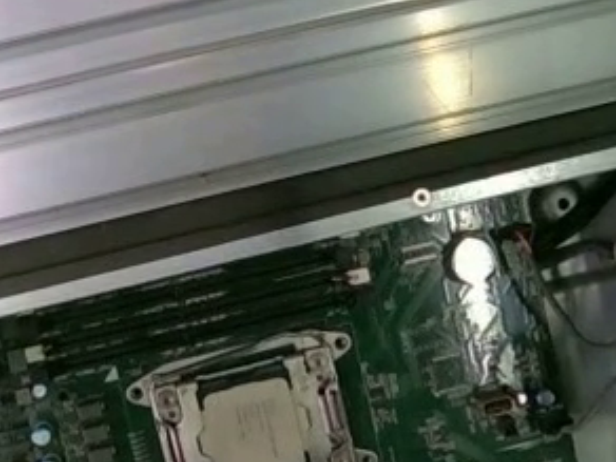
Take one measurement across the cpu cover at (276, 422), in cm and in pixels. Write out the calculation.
True size ≈ 8.4 cm
Edge pixels: (163, 450), (345, 405)
Apparent size = √((345 - 163)² + (450 - 405)²) = 187 px
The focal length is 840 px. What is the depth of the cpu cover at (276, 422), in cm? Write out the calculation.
Distance from the camera = focal length × true size / apparent size = 840 × 8.4 / 187 = 37.7 cm
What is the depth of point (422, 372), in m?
0.382
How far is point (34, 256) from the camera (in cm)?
22.1
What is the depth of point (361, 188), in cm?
22.5
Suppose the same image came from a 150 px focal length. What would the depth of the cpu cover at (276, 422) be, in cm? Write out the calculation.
Distance from the camera = focal length × true size / apparent size = 150 × 8.4 / 187 = 6.7 cm
